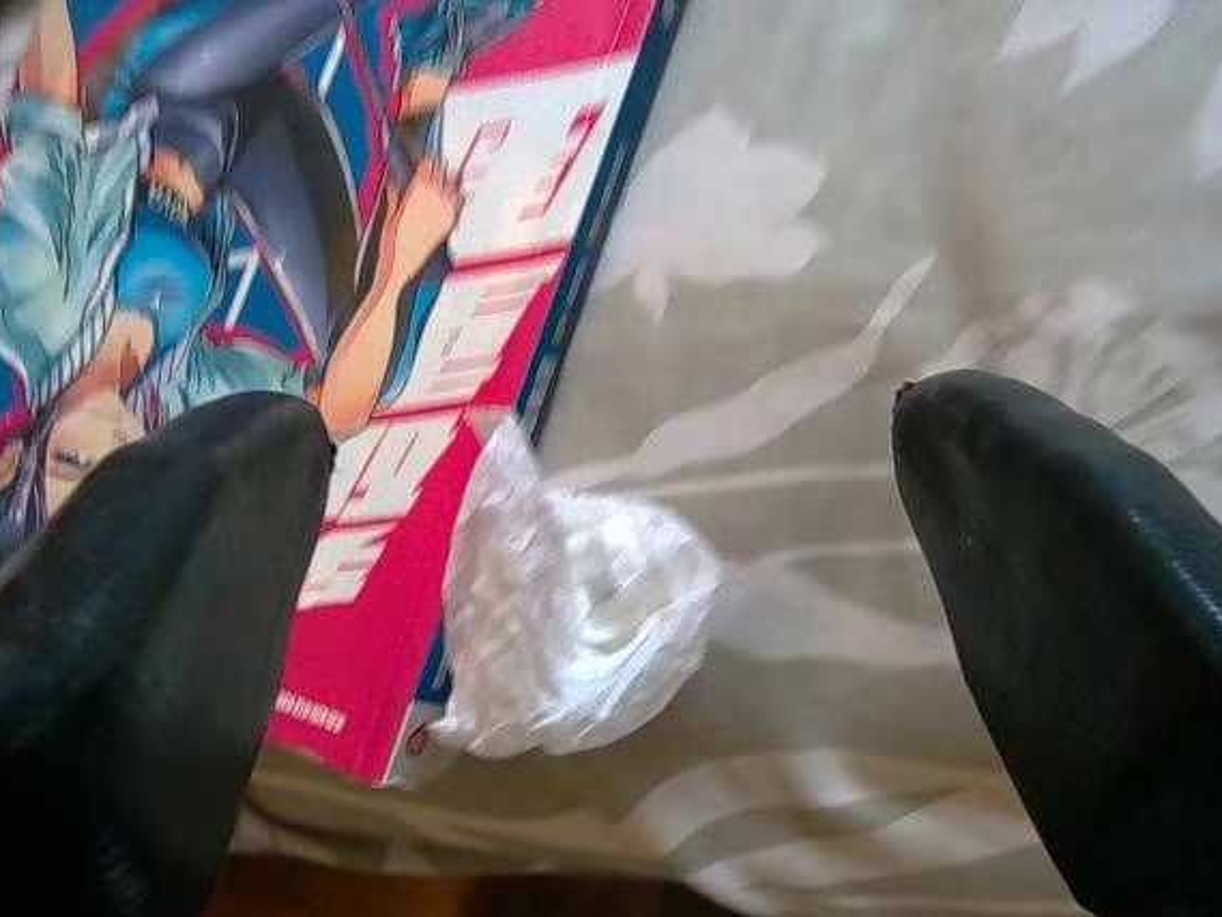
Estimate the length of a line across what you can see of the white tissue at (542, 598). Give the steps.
Physical span: about 4.6 cm
Opposite edges: (447, 577), (704, 636)
Apparent span = sqrt((704 - 447)^2 + (636 - 577)^2) = 264 px
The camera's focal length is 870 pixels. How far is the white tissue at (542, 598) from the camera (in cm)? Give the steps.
Depth = focal length * physical span / apparent span = 870 * 4.6 / 264 = 15.2 cm
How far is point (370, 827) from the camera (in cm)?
20.6
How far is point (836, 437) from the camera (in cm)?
17.3
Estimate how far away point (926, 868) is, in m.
0.176
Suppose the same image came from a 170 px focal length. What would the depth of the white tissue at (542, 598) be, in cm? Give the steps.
Depth = focal length * physical span / apparent span = 170 * 4.6 / 264 = 3.0 cm
